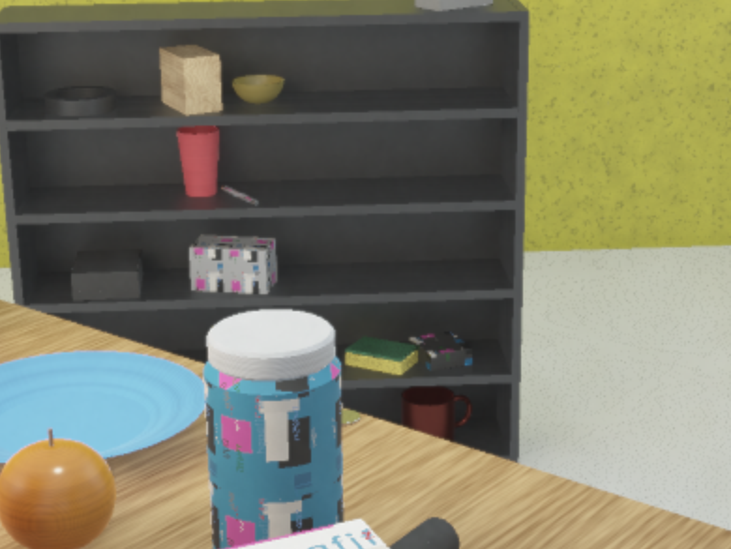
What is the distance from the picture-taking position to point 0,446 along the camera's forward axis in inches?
36.78

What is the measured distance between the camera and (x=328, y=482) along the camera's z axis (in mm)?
755

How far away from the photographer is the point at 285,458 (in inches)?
28.97

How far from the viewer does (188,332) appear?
99.73 inches

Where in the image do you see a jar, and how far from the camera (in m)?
(272, 426), 0.729 m

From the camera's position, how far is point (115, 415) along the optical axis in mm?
978
